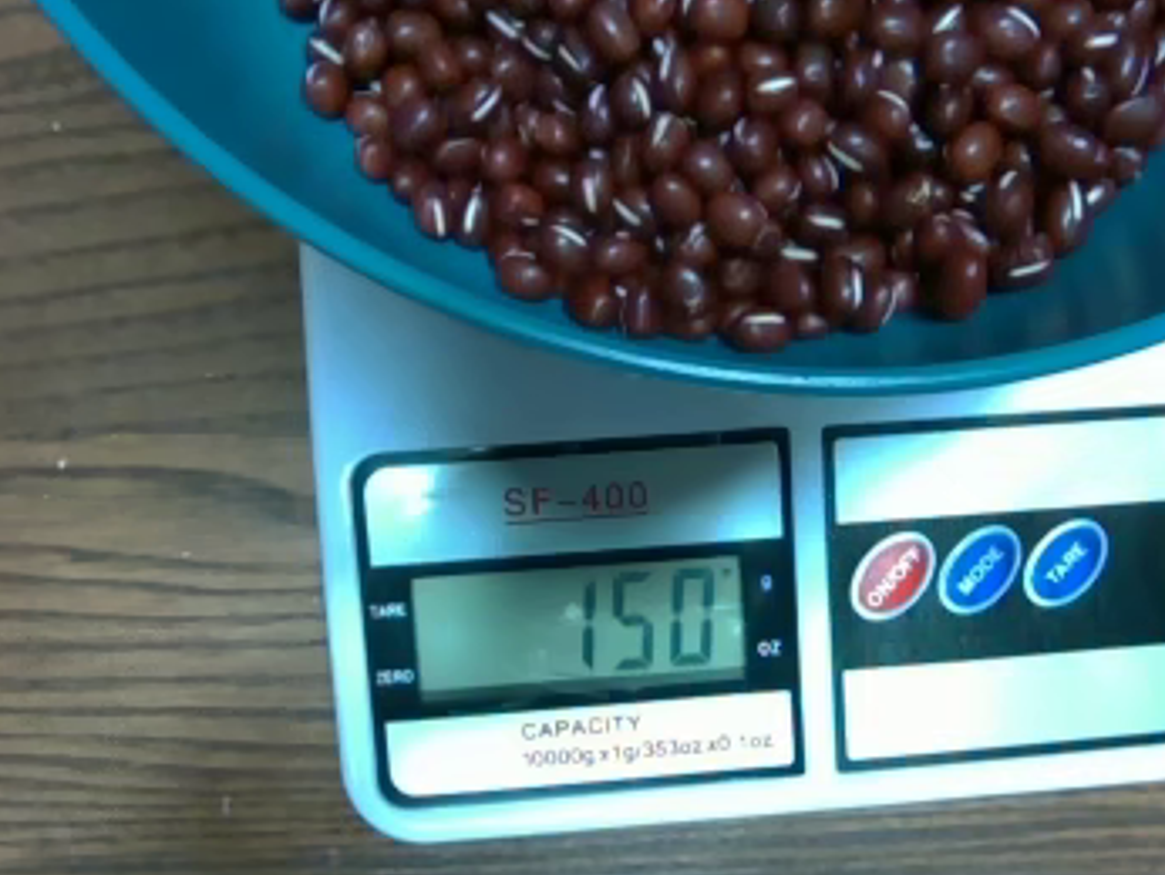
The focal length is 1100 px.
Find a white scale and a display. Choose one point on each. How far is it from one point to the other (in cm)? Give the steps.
White scale: pixel (712, 600), depth: about 17.5 cm
Display: pixel (621, 627), depth: about 17.4 cm
Offset in the image plane: about 1.5 cm
Depth offset = 17.5 - 17.4 = 0.1 cm
Total distance = sqrt(offset in the image plane^2 + depth offset^2) = sqrt(1.5^2 + 0.1^2) = 1.5 cm
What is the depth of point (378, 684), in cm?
17.3
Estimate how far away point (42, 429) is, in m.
0.187
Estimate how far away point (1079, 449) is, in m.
0.176
